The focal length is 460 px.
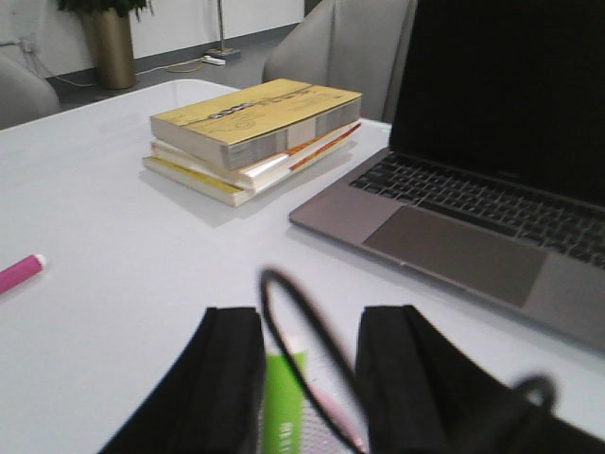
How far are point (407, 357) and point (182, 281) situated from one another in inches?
12.42

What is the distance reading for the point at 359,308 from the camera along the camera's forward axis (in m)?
0.357

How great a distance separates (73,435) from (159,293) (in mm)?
122

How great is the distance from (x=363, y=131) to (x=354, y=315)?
364 mm

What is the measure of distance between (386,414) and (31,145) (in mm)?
666

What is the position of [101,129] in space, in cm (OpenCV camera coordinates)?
(-28.3, -12.4, 66.9)

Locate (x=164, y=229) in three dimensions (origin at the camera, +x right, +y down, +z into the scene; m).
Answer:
(-0.130, 0.013, 0.448)

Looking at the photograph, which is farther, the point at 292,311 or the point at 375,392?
the point at 292,311

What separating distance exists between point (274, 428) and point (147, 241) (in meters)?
0.279

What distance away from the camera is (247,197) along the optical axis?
1.600 ft

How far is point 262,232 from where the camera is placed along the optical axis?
0.445 metres

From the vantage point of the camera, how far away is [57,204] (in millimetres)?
487

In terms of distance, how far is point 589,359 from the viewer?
317mm

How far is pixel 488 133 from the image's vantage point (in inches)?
20.35

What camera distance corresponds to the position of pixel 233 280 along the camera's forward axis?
1.260ft

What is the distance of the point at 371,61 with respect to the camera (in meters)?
0.952

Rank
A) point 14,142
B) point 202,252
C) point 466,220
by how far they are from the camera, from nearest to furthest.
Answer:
point 202,252 → point 466,220 → point 14,142

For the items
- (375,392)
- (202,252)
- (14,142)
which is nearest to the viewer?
(375,392)

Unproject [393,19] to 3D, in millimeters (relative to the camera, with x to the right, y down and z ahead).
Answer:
(186, -389, 927)

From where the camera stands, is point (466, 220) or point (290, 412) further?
point (466, 220)

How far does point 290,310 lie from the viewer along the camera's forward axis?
0.354 m

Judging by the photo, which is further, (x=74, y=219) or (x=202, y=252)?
(x=74, y=219)

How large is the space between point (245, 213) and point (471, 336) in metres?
0.242
